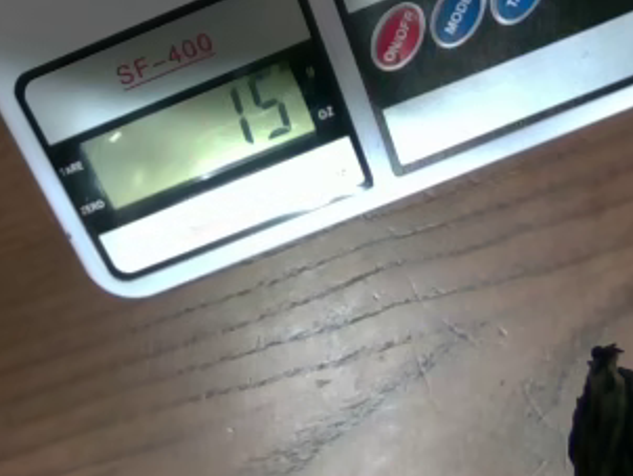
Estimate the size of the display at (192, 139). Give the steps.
Actual span ~ 5.1 cm
Opposite edges: (96, 180), (300, 95)
Span in the image = sqrt((300 - 96)**2 + (180 - 95)**2) = 221 px
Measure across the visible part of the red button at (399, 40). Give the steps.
Actual span ~ 1.4 cm
Opposite edges: (399, 5), (399, 68)
Span in the image = 68 - 5 = 63 px
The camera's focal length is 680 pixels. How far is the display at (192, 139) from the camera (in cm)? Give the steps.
Depth = focal length * actual span / span in the image = 680 * 5.1 / 221 = 15.7 cm
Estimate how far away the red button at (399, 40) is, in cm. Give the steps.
Depth = focal length * actual span / span in the image = 680 * 1.4 / 63 = 15.1 cm
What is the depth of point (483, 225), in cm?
18.4
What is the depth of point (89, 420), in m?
0.194
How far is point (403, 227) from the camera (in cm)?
18.4
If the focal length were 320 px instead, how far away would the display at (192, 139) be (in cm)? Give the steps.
Depth = focal length * actual span / span in the image = 320 * 5.1 / 221 = 7.4 cm
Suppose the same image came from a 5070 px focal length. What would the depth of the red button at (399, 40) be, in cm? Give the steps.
Depth = focal length * actual span / span in the image = 5070 * 1.4 / 63 = 112.7 cm
